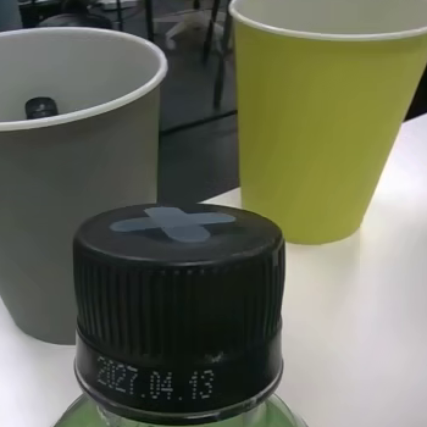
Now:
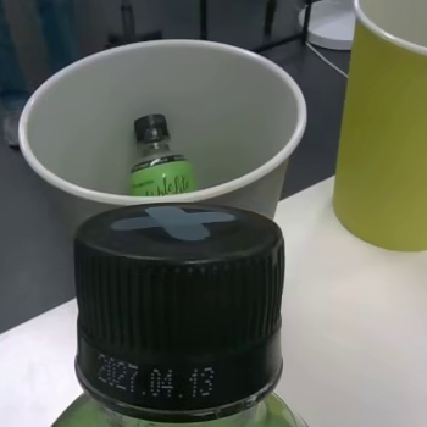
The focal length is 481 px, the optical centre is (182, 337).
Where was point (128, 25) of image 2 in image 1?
hidden
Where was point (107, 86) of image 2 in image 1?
out of view
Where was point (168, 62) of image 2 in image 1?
[53, 48]
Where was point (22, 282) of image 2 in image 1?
out of view
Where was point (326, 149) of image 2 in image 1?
hidden
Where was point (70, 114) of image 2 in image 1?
out of view
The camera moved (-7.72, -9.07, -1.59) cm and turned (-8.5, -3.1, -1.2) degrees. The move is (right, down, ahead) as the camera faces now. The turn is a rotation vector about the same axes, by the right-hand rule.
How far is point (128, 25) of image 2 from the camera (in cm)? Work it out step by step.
Match in image 1: hidden, so can't triangulate
Depth ≈ 238.6 cm
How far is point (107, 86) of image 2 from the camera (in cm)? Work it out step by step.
Match in image 1: out of view, so can't triangulate
Depth ≈ 41.4 cm
